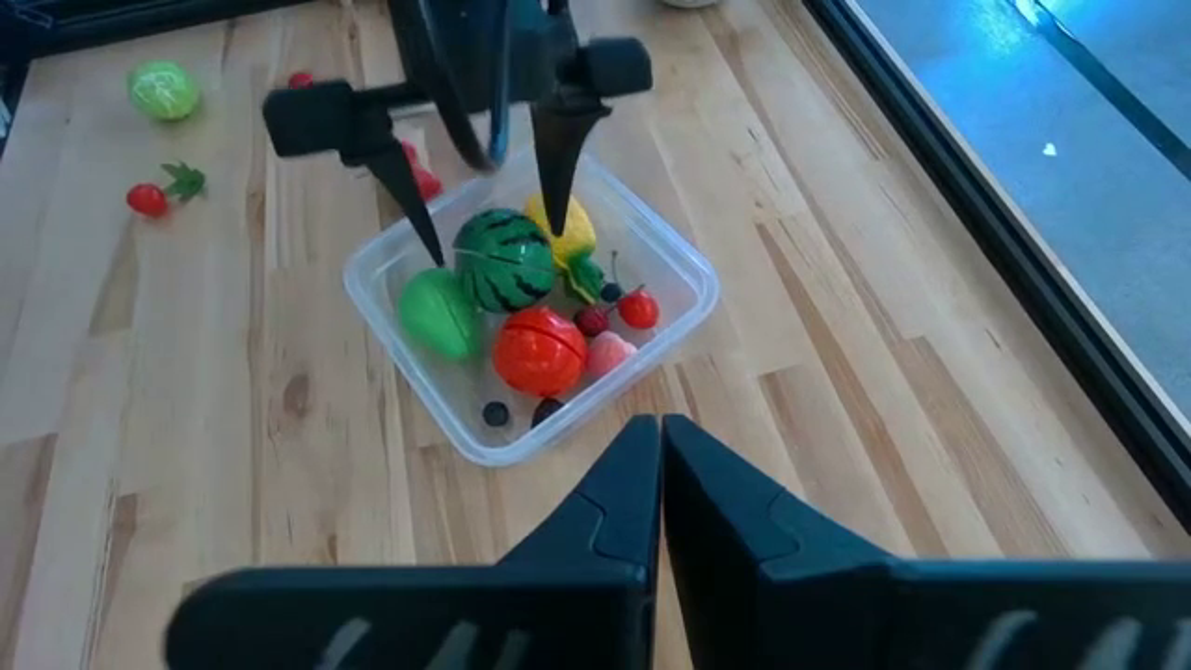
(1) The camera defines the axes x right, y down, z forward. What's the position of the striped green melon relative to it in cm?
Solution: [-6.0, -5.3, 36.5]
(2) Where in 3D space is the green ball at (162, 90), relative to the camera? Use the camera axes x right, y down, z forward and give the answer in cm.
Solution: [-35.9, -20.1, 49.0]
